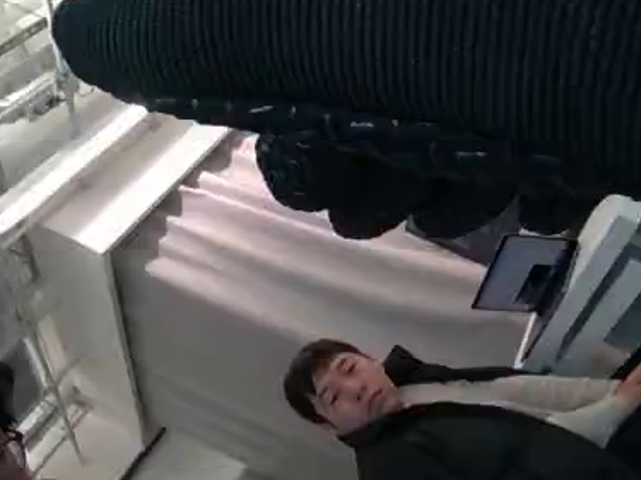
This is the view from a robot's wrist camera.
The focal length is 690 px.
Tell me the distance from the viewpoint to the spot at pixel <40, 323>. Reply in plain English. The spot at pixel <40, 323> sits about 4.09 meters away.
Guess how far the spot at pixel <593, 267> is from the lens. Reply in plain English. Depth: 1.46 meters.
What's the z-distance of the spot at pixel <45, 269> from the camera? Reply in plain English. The camera is 3.74 meters from the spot at pixel <45, 269>.
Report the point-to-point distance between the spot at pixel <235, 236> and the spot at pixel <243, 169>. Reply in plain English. ~0.48 meters
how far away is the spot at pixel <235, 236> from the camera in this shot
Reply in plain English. Depth: 3.71 meters.
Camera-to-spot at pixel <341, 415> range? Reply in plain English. About 1.40 meters from the camera.
